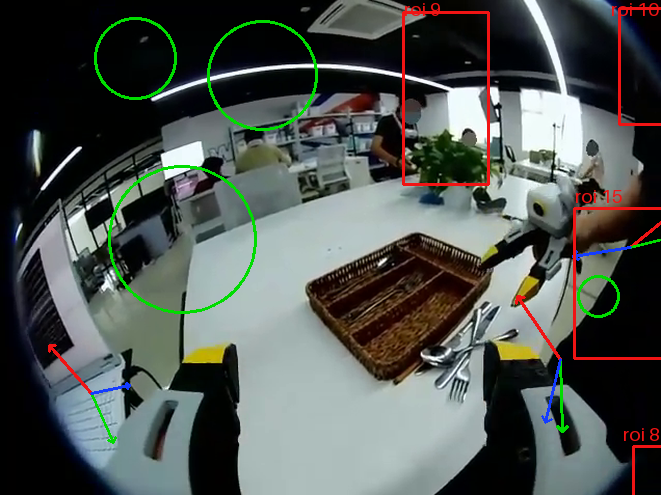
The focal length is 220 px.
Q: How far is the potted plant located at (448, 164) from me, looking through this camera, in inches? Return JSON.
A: {"result_in": 28.2}
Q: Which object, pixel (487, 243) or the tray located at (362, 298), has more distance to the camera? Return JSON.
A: {"result": "pixel (487, 243)"}
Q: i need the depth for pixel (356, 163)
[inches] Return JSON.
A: {"result_in": 119.8}
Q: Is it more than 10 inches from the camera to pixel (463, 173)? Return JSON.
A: {"result": true}
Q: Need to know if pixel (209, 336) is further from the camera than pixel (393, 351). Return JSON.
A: {"result": true}
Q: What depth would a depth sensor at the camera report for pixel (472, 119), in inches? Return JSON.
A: {"result_in": 159.5}
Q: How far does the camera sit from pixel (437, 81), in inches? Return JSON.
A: {"result_in": 157.4}
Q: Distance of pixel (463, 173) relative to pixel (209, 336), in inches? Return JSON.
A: {"result_in": 38.3}
